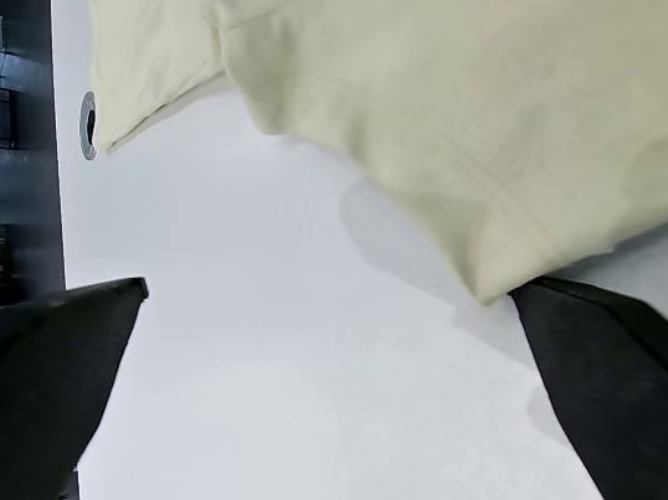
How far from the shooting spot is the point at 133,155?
291 millimetres

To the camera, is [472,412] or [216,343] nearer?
[472,412]

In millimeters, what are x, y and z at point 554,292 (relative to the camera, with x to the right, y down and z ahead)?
(45, 9, 74)

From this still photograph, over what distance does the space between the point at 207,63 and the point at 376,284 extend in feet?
0.507

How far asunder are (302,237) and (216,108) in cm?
9.7

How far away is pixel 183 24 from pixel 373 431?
0.237 meters

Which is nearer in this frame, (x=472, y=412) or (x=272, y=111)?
(x=472, y=412)

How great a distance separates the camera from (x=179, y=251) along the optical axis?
0.246 m

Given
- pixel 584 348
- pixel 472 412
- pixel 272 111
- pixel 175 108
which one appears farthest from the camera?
pixel 175 108

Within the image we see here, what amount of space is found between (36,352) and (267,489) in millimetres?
159

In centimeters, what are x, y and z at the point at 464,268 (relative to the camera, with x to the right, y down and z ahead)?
(3.6, 0.5, 10.2)

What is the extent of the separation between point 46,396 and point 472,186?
0.341 ft

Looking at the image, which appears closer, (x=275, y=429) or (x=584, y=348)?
(x=584, y=348)

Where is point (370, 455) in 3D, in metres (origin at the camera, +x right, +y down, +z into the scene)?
(0.014, 0.080, 0.139)

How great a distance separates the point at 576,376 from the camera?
6.7cm

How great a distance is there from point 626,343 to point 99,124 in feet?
1.244

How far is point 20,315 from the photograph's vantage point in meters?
0.067

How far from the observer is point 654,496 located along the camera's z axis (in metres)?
0.049

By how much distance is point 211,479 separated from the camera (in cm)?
22.2

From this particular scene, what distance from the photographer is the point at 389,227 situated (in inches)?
5.20

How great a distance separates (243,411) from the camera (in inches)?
7.80

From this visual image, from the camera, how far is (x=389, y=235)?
13.2 centimetres

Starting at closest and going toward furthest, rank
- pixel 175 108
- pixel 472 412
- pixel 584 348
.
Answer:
pixel 584 348, pixel 472 412, pixel 175 108
